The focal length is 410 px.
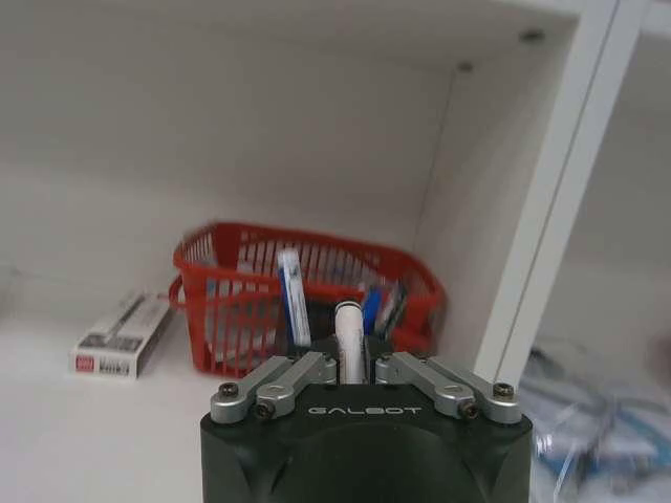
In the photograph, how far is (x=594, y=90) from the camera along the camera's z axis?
9.89 inches

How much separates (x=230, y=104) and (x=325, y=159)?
0.414 feet

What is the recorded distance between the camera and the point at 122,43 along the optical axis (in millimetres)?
446

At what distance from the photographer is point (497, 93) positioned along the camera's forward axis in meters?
0.34

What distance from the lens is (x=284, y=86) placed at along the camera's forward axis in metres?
0.47

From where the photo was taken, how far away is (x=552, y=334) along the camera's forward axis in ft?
1.86

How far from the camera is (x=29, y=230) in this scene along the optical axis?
0.50 m

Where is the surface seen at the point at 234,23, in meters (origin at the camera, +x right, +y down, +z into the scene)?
(-0.096, -0.232, 0.406)

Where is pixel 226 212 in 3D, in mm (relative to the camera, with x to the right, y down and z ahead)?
(-127, -53, 505)

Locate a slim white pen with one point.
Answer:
(349, 336)

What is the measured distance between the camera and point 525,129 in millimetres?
285

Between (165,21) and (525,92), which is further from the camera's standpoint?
(165,21)

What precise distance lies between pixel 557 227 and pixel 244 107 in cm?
35.2

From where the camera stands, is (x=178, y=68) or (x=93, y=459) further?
(x=178, y=68)

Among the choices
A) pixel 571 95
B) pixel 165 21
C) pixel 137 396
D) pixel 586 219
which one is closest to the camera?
pixel 571 95

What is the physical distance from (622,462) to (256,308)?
323 millimetres

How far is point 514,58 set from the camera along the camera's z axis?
1.050 feet

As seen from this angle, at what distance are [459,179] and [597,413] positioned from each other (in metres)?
0.24
